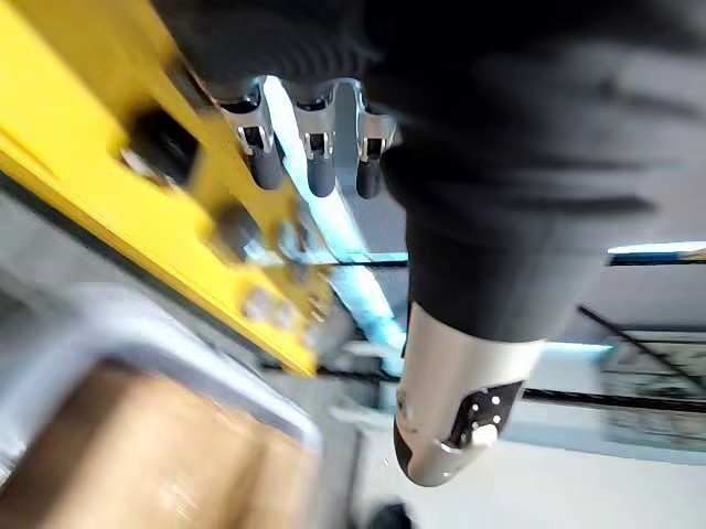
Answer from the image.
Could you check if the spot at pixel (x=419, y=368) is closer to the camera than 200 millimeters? yes
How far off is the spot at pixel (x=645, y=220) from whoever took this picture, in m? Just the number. 0.061
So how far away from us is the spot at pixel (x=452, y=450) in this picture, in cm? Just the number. 12.7
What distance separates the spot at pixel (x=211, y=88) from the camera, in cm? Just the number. 10.0
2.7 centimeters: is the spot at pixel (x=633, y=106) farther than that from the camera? yes
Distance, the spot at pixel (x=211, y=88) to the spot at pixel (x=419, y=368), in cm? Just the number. 10.6
